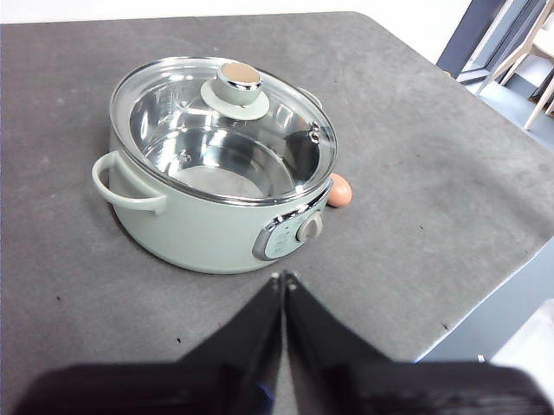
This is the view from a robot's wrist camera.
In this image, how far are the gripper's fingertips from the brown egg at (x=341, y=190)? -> 0.434 meters
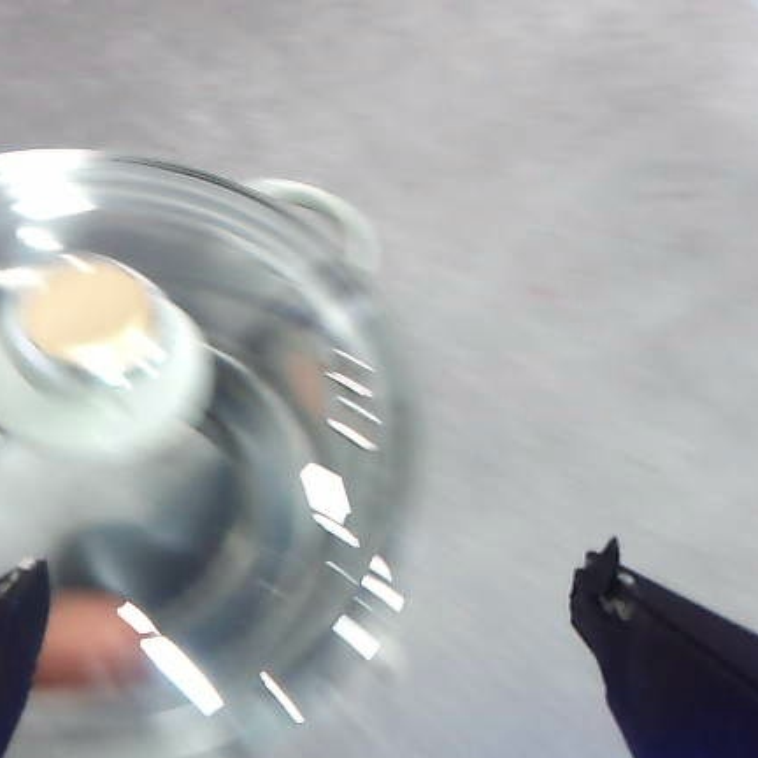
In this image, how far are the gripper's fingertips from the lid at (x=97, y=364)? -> 0.138 meters
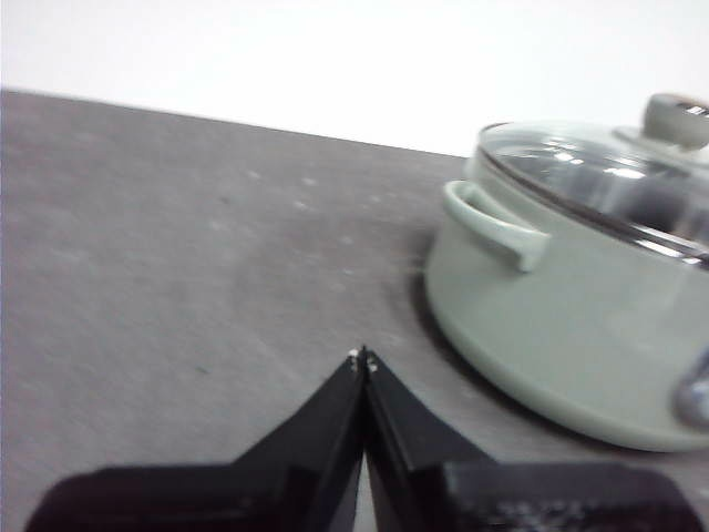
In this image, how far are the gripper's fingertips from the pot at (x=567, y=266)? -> 0.178 meters
